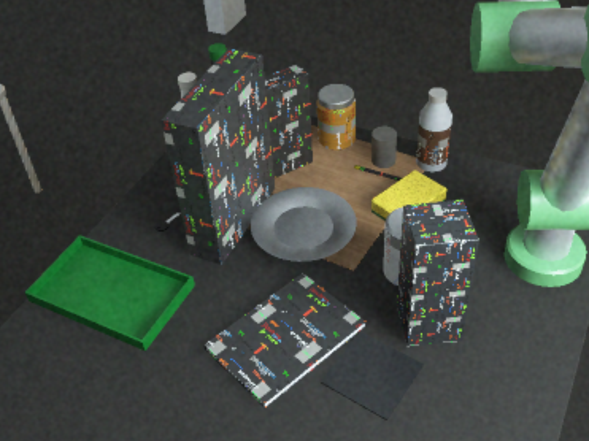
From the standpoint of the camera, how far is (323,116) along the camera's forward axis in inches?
52.35

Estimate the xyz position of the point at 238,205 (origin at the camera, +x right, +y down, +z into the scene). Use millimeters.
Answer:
(-91, -25, 1183)

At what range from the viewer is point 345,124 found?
1.334m

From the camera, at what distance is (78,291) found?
3.795 ft

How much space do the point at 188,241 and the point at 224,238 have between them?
0.063 meters

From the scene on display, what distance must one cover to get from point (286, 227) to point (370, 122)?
1.745m

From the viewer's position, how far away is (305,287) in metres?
1.128

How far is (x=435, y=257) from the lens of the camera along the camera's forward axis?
3.046ft

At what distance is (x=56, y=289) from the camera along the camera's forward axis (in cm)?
116.1

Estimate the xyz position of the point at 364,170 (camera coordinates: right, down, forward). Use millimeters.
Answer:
(126, -91, 1326)

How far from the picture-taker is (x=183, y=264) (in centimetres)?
119.2

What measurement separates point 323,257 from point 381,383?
23.5 cm

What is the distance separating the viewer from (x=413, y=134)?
2.834 m

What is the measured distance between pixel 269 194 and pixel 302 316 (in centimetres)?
28.3
